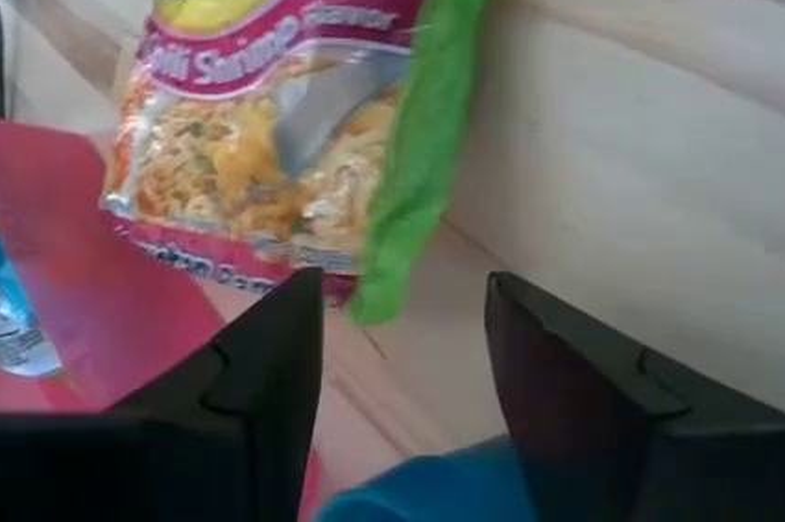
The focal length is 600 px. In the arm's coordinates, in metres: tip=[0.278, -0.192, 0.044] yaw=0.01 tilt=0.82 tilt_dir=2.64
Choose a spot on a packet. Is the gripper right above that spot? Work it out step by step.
Packet: pixel (287, 141)
Going straight down, the gripper lands at: (554, 269)
Offset right in the image ≈ -0.046 m
Offset up in the image ≈ 0.032 m
Image right, in the arm's axes = (cos(yaw), sin(yaw)) = (cos(0.01), sin(0.01)) = (1.000, 0.010)
Image up, in the arm's axes = (-sin(yaw), cos(yaw)) = (-0.010, 1.000)
Move = offset right × image right + offset up × image up = -0.046 × (1.000, 0.010) + 0.032 × (-0.010, 1.000) = (-0.046, 0.032) m
New position = tip + move = (0.278, -0.192) + (-0.046, 0.032) = (0.232, -0.160) m
Length of the move = √((-0.046)² + 0.032²) = 0.056 m
Lined up (within 0.02 m)? 0.056 ≥ 0.02, so no
